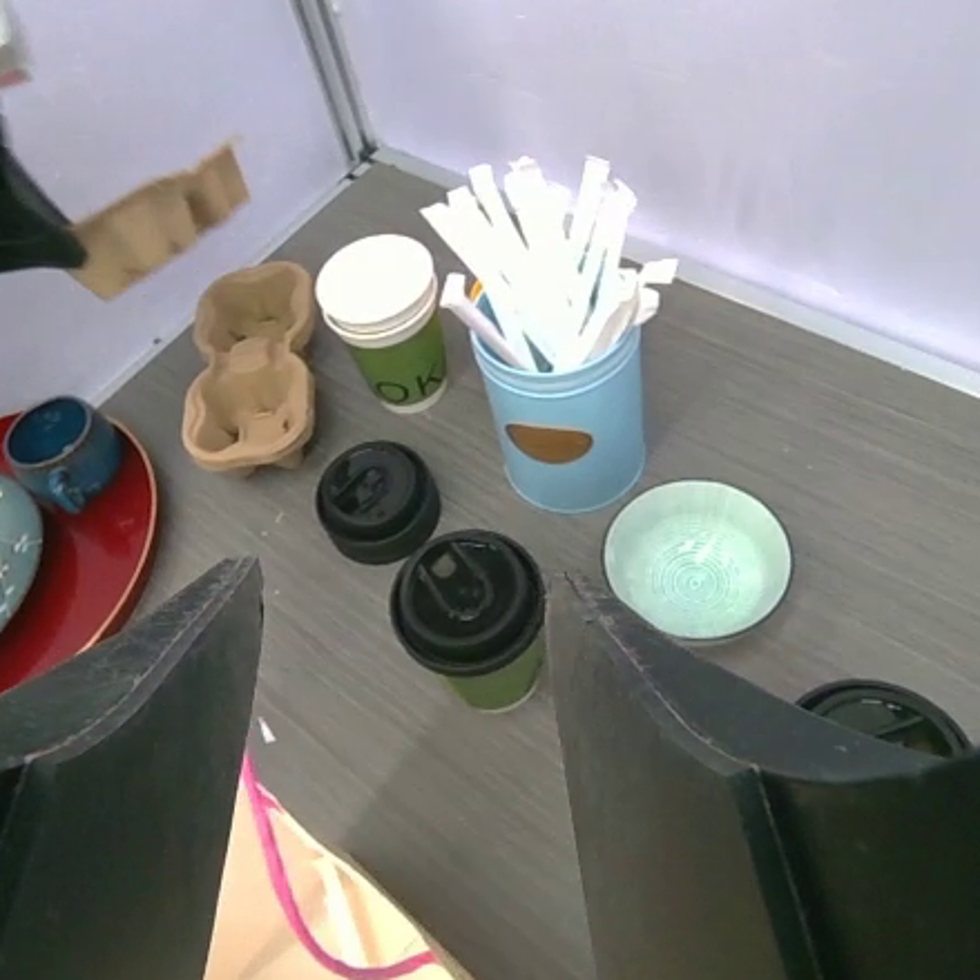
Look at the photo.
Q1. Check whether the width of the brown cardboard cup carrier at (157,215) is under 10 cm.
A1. yes

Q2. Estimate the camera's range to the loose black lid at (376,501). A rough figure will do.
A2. approx. 63 cm

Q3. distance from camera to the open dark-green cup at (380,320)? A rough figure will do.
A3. approx. 62 cm

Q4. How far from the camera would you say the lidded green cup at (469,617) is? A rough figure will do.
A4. approx. 48 cm

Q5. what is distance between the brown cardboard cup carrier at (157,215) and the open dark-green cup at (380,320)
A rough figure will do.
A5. approx. 16 cm

